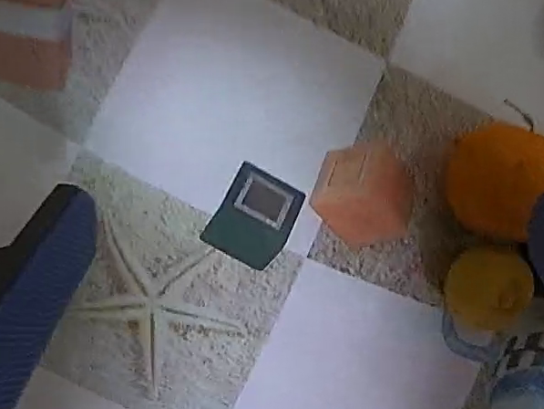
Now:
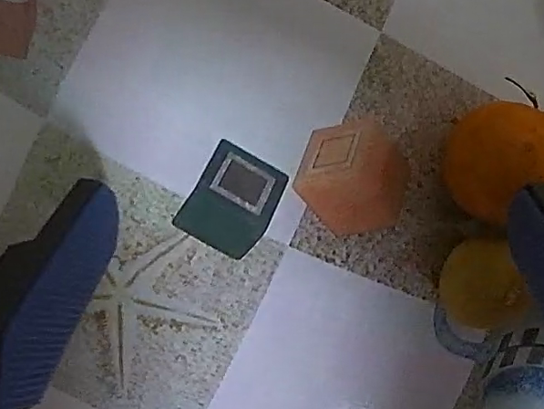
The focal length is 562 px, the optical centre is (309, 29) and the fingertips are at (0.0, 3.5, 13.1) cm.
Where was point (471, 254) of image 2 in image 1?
[471, 264]
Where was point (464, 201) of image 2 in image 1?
[463, 216]
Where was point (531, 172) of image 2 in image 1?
[523, 189]
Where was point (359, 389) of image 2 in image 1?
[374, 390]
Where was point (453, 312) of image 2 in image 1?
[459, 318]
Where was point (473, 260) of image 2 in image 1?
[473, 270]
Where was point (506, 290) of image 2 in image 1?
[502, 296]
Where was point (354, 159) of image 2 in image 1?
[364, 178]
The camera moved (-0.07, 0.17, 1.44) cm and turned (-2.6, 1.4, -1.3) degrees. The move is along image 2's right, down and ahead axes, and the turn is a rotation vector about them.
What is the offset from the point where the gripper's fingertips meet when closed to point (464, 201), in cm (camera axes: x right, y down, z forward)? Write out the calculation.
In image 1: (463, 216)
Lens distortion: too large to triangulate
Estimated depth: about 13.1 cm
Right of the camera: about 3.8 cm
Down from the camera: about 4.2 cm
From the fingertips = (right, down, depth) - fingertips = (3.8, 4.2, 13.1) - (0.0, 3.5, 13.1) = (3.8, 0.7, 0.0) cm
If I closed now, would that point be between the fingertips? maybe
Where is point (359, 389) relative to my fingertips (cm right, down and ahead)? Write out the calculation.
In image 1: (374, 390)
Lens distortion: too large to triangulate
Estimated depth: about 12.9 cm
Right of the camera: about 1.4 cm
Down from the camera: about 9.7 cm
From the fingertips = (right, down, depth) - fingertips = (1.4, 9.7, 12.9) - (0.0, 3.5, 13.1) = (1.4, 6.2, -0.2) cm
If I closed now, would that point be between the fingertips? no
